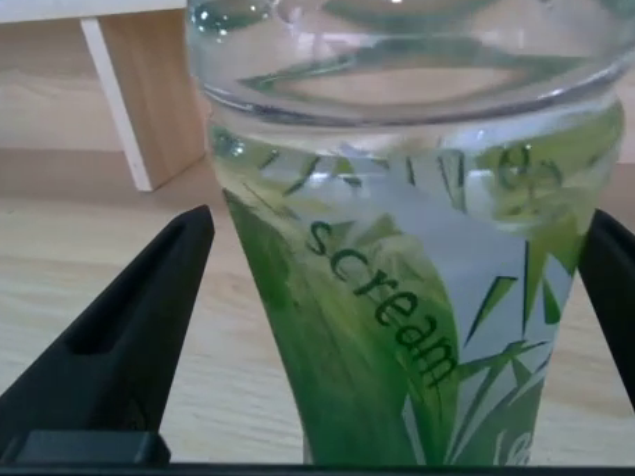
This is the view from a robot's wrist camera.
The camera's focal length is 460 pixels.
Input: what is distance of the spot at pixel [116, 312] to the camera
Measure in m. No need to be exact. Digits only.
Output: 0.09
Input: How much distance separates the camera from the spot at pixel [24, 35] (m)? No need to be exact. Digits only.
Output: 0.55
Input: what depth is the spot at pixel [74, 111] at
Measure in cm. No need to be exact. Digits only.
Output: 59
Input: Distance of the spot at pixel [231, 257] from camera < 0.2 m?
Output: nope
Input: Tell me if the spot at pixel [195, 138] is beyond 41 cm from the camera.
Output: yep
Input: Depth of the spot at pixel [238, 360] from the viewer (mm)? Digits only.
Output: 251
